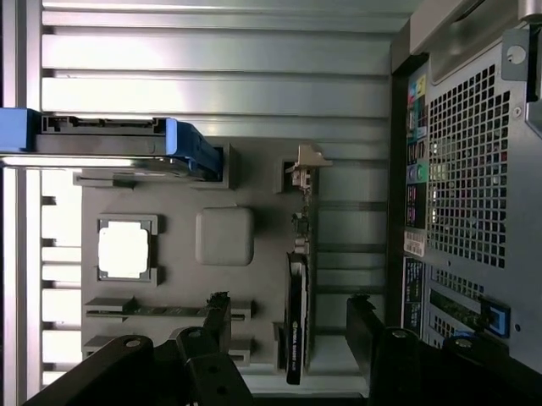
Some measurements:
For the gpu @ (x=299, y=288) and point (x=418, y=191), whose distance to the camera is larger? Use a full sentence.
Out of the gpu @ (x=299, y=288) and point (x=418, y=191), the one further from the camera is point (x=418, y=191).
